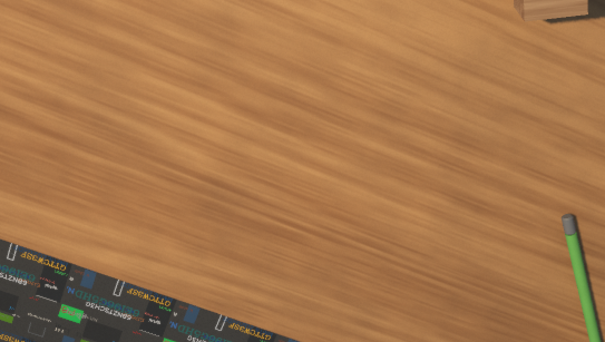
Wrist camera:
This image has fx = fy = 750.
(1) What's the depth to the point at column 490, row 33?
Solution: 15.7in.
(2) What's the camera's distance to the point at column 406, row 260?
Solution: 18.3in.
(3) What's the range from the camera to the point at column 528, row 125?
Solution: 16.5in.
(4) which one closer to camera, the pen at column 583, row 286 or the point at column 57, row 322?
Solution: The pen at column 583, row 286.
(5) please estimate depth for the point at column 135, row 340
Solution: 55.6in.
